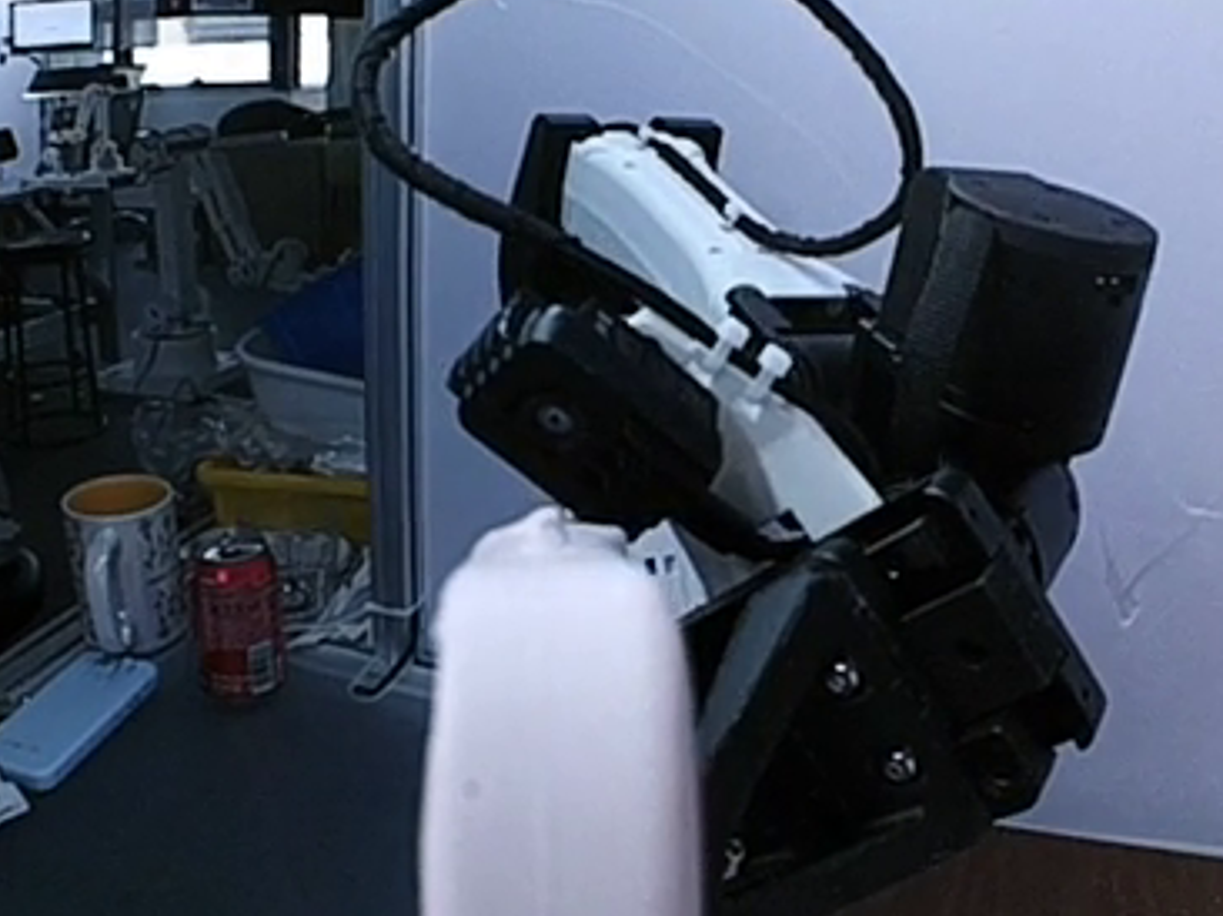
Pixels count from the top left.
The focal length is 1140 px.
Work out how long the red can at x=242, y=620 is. That's around 120 millimeters.
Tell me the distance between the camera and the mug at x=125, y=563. The depth is 791 millimeters.
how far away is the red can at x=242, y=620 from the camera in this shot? Looks like 753 millimeters.
